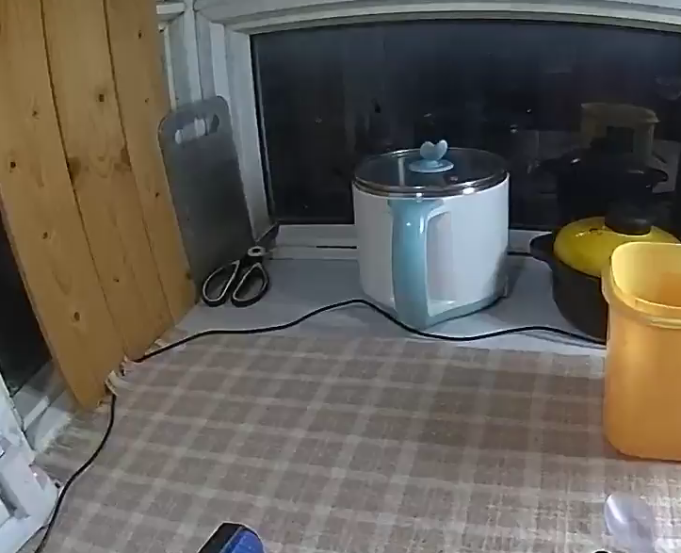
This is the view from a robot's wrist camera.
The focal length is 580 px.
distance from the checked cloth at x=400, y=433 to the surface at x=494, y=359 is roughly 0.135 m
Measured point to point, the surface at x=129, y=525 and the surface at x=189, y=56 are 0.577 m apart.
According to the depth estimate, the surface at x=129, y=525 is 0.411 m from the camera.
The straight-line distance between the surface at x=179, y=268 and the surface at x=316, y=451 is 0.348 m.
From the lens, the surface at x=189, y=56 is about 0.730 m away.
